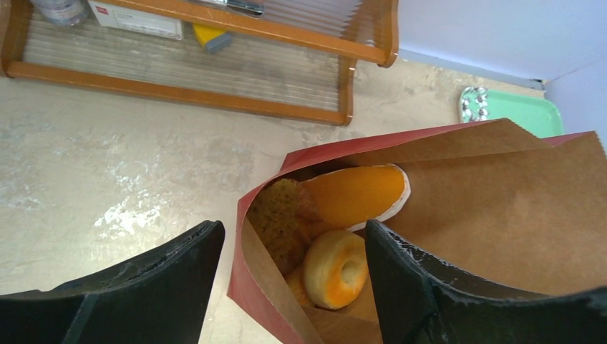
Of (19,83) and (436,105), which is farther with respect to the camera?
(436,105)

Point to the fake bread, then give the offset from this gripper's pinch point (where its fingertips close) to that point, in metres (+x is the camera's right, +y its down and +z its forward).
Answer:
(358, 193), offset (0.063, -0.004, 0.187)

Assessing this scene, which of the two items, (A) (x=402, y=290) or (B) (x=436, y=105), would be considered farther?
(B) (x=436, y=105)

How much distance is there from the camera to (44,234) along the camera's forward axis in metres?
0.390

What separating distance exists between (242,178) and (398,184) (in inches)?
9.82

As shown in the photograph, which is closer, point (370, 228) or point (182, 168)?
point (370, 228)

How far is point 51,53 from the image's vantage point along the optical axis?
428 millimetres

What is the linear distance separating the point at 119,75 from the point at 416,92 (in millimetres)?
530

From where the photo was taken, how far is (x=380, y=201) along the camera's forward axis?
0.339m

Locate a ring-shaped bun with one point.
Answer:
(336, 266)

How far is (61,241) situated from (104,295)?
1.437ft

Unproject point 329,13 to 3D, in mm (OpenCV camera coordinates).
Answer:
(37, -278, 527)

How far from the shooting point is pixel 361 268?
328 mm

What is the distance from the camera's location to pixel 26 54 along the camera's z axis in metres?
0.418

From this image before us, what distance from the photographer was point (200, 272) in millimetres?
118

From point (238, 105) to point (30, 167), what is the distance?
0.283m

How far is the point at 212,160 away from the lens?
0.475m

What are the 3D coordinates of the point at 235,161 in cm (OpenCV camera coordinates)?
(-11.3, -2.1, 48.6)

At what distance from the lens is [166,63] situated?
47.6cm
